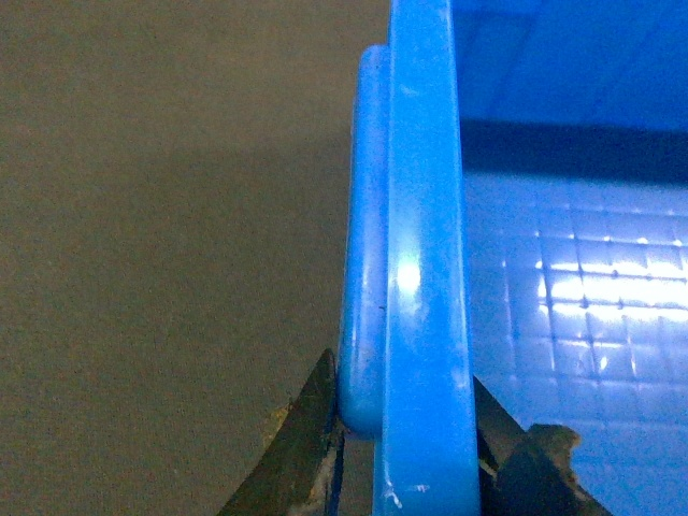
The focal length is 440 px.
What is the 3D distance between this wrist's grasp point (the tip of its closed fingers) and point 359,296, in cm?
2.6

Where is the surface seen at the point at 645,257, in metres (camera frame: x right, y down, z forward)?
(0.178, -0.006, 0.266)

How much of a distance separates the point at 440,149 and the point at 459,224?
1.6 cm

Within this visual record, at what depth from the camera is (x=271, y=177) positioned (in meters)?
0.297

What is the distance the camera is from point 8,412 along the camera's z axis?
8.87 inches

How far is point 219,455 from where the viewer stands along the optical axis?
0.222 metres

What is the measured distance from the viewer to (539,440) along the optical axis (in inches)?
2.70

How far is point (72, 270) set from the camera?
0.859 ft

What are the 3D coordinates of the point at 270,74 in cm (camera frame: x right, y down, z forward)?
(-6.6, -15.1, 34.0)

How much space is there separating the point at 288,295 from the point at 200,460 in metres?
0.099

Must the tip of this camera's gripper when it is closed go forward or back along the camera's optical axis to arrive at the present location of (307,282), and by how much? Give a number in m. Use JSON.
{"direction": "forward", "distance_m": 0.163}

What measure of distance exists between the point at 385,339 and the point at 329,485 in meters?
0.024

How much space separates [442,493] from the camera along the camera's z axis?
62mm

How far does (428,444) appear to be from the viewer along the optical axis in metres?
0.065

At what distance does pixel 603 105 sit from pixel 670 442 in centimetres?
19.8

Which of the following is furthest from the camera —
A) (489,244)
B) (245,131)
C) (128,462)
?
(245,131)

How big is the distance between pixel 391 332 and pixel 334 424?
0.068ft

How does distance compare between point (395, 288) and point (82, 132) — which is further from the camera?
point (82, 132)

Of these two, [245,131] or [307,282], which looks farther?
[245,131]

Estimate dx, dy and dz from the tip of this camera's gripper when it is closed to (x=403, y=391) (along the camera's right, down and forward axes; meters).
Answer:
(-0.001, -0.003, -0.030)

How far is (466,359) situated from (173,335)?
21.4 centimetres

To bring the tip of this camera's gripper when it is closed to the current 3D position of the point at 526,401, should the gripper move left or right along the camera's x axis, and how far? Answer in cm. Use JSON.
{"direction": "right", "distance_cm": 8.0}

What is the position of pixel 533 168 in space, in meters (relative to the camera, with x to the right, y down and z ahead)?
(0.116, -0.064, 0.282)

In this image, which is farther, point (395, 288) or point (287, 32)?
point (287, 32)

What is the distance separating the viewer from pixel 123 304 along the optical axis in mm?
254

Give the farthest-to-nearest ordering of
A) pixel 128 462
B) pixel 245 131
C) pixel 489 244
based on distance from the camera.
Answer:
1. pixel 245 131
2. pixel 489 244
3. pixel 128 462

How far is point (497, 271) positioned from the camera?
0.838 feet
